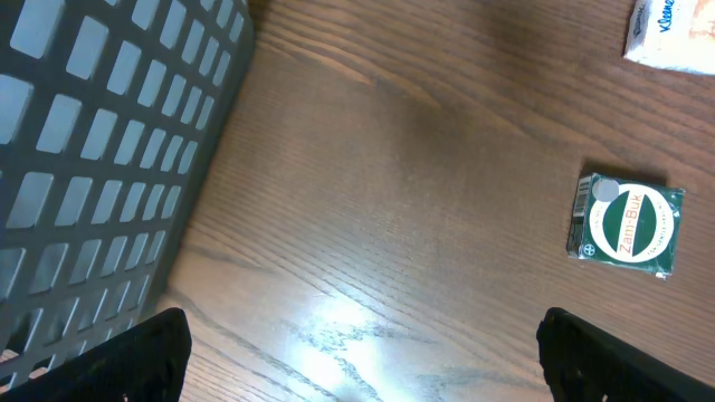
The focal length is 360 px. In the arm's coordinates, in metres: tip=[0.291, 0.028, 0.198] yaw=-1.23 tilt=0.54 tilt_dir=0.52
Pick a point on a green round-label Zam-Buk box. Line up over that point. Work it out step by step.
Green round-label Zam-Buk box: pixel (627, 211)
Going straight down, the gripper lands at: (384, 262)
Offset right in the image ≈ 0.174 m
Offset up in the image ≈ 0.041 m
Image right, in the arm's axes = (cos(yaw), sin(yaw)) = (cos(-1.23), sin(-1.23)) = (0.334, -0.942)
Image up, in the arm's axes = (-sin(yaw), cos(yaw)) = (0.942, 0.334)
Move = offset right * image right + offset up * image up = 0.174 * (0.334, -0.942) + 0.041 * (0.942, 0.334) = (0.097, -0.150) m
Goal = tip + move = (0.291, 0.028) + (0.097, -0.150) = (0.388, -0.122) m
Length of the move = sqrt(0.097^2 + (-0.150)^2) = 0.179 m
Lined up to begin with (within 0.02 m)? 0.179 >= 0.02, so no
